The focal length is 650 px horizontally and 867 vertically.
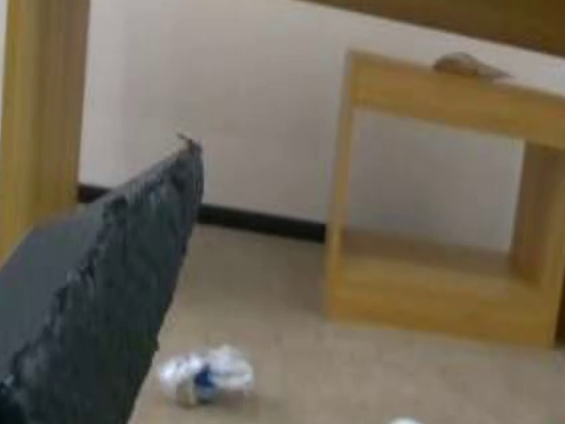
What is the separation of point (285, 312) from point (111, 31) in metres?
0.91

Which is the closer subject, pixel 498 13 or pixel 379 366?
pixel 379 366

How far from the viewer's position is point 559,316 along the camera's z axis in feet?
5.28

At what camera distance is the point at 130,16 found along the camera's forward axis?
2021 millimetres

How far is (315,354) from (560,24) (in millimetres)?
952

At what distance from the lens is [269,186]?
205.8 centimetres

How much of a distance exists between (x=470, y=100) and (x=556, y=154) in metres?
0.30

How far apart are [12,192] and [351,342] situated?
0.75 meters

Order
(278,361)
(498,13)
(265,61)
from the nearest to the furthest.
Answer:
(278,361), (498,13), (265,61)

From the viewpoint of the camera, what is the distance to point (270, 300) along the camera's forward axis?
5.323 feet

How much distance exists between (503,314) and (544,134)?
355mm

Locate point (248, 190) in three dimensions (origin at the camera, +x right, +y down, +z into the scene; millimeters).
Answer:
(-98, -53, 2062)

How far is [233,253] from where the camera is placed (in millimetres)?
1878

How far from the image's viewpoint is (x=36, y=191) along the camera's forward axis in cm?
157.1

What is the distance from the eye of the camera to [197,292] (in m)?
1.61

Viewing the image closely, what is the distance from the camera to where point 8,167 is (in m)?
1.44

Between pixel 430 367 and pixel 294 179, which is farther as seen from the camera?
pixel 294 179

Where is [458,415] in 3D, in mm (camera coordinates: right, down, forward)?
(344, 299, 1216)

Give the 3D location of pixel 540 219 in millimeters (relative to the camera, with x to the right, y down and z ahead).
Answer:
(698, 17, 1634)

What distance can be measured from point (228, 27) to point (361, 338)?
90.2cm

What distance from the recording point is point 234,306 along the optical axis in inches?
61.12

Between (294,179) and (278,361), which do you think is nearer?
(278,361)

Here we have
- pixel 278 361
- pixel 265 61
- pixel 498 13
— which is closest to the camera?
pixel 278 361
